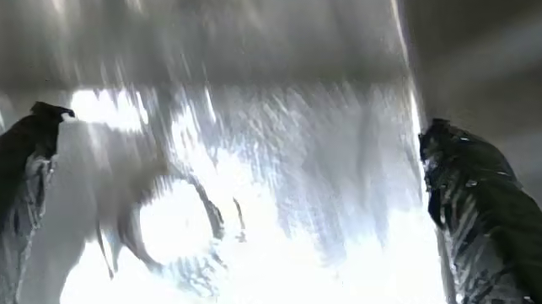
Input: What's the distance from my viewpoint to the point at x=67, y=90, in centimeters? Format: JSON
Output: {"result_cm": 40.9}
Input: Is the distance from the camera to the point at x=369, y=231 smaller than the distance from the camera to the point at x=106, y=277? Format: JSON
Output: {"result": false}
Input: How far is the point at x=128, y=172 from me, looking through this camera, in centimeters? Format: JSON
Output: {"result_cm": 42.8}
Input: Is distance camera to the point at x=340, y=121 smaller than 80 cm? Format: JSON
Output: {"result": true}
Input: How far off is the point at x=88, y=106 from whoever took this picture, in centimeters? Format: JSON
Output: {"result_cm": 42.2}
